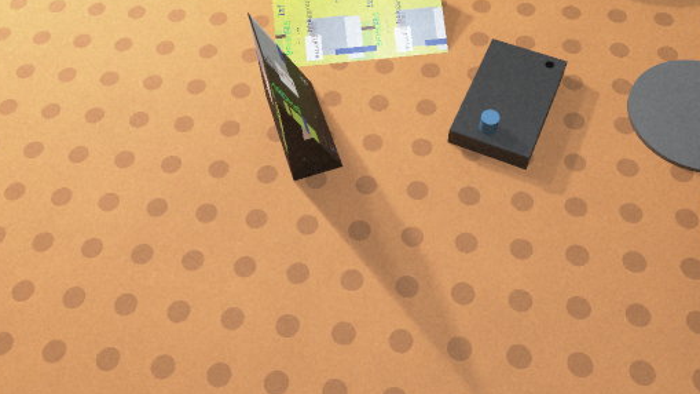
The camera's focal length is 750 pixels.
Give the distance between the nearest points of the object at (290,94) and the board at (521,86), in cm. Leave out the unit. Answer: 8.0
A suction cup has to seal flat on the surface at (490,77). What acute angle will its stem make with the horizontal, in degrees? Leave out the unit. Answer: 90
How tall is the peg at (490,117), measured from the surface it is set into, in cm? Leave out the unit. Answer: 1.3
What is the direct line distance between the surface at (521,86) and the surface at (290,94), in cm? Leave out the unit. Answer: 17.7
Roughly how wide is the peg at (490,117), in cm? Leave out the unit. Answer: 1.3
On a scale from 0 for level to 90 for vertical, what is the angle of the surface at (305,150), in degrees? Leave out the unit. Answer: 90
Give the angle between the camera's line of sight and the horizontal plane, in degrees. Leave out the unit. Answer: 61
